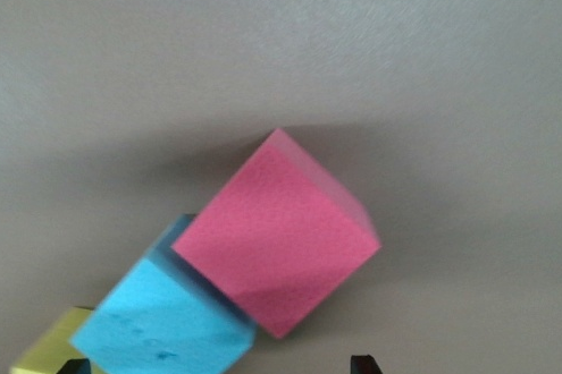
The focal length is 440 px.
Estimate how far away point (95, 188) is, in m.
0.24
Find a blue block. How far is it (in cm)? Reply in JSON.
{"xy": [166, 333], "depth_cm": 18.8}
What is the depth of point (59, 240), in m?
0.25
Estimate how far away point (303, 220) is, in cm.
16.9
